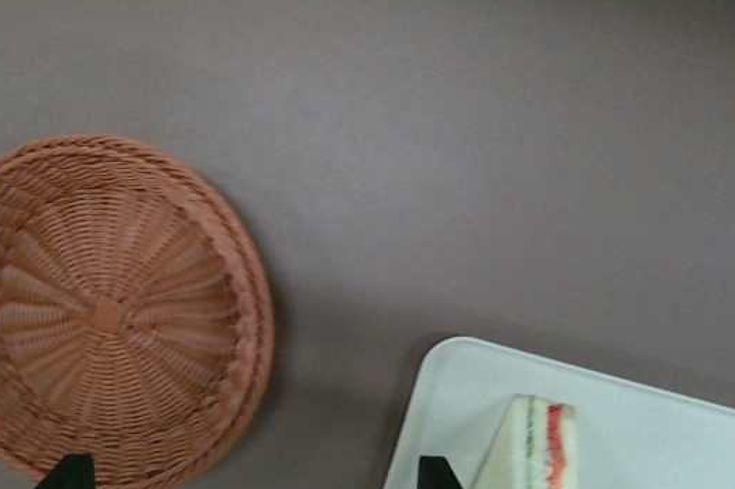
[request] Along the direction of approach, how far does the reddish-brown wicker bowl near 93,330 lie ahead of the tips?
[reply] ~12 inches
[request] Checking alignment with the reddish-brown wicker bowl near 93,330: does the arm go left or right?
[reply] left
